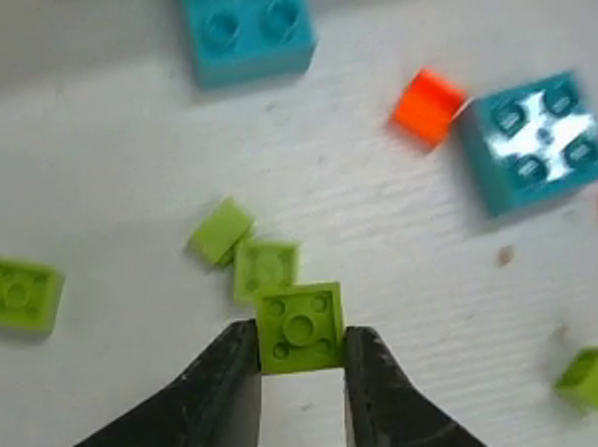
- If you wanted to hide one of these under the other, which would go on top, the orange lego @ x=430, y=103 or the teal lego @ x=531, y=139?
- the teal lego
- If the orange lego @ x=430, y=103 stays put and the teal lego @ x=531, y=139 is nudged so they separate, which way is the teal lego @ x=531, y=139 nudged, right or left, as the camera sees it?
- right
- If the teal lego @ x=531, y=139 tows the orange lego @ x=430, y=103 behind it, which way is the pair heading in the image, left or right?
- right
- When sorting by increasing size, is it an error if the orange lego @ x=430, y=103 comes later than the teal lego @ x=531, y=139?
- yes
